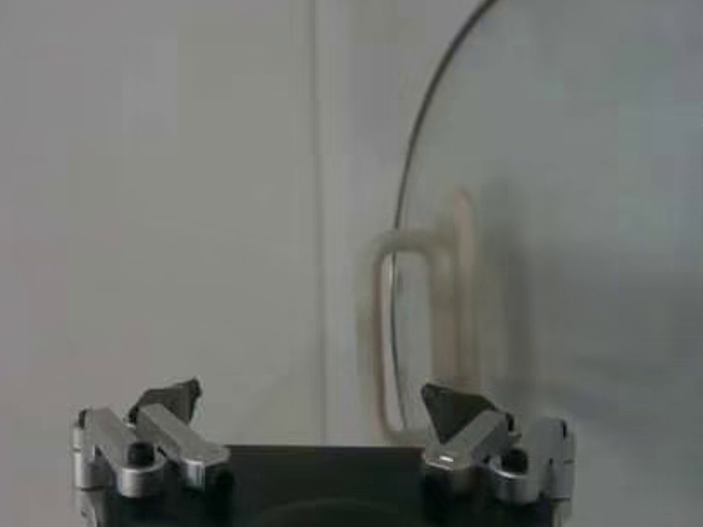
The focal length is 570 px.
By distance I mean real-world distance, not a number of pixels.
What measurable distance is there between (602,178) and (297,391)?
462 millimetres

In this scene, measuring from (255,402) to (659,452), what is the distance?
466mm

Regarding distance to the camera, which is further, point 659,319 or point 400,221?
point 400,221

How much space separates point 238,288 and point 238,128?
0.169 metres

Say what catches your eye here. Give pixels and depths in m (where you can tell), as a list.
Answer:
- cover (634, 243): 0.201 m
- handle (428, 331)

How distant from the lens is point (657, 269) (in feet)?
0.633

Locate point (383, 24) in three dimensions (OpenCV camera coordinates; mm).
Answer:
(22, -170, 406)

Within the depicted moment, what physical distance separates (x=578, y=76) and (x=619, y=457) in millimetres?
140

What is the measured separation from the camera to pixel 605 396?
0.709 ft

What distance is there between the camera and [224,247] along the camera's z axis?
58.8cm

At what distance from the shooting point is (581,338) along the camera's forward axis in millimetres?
227

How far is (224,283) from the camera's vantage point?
0.590m

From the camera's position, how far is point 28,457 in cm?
55.1

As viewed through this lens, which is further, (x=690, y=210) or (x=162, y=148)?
(x=162, y=148)

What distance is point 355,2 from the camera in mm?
461

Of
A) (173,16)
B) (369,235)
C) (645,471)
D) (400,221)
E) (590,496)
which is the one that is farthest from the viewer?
(173,16)

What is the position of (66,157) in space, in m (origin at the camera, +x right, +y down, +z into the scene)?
(-0.289, -0.107, 0.544)

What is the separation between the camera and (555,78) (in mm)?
235
